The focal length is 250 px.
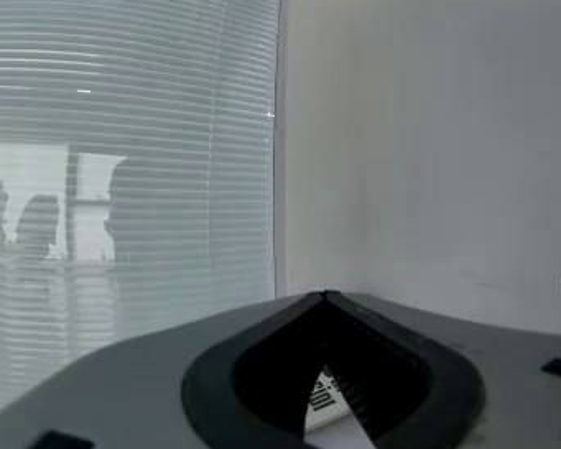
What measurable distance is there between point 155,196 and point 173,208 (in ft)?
0.145

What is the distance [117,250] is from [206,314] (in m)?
0.234

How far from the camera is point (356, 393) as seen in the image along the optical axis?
0.312 ft

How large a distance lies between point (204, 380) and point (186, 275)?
52.3cm

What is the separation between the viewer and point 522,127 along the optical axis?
0.309m

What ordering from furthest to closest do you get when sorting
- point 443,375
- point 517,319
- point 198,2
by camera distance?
point 198,2 → point 517,319 → point 443,375

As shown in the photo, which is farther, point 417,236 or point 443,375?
point 417,236

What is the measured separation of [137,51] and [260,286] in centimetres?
60.9

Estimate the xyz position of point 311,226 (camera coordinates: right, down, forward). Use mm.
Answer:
(81, 5, 650)

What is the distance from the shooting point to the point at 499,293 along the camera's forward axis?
389 mm

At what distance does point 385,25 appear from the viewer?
560mm

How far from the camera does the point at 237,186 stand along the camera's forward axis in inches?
22.37

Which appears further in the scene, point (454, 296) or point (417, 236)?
point (417, 236)

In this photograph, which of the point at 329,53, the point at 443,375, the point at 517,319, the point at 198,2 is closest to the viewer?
the point at 443,375

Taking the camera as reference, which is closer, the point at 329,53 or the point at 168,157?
the point at 168,157

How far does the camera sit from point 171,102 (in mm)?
481

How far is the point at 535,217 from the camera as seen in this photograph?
1.029 ft

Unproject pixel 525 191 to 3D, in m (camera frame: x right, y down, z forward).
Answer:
(0.445, -0.040, 0.325)

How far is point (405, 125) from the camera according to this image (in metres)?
0.563

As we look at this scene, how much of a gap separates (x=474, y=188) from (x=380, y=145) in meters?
0.305

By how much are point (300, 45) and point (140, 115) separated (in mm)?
456

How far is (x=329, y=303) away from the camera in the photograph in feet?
0.345

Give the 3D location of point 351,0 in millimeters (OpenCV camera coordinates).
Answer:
(225, -763, 614)
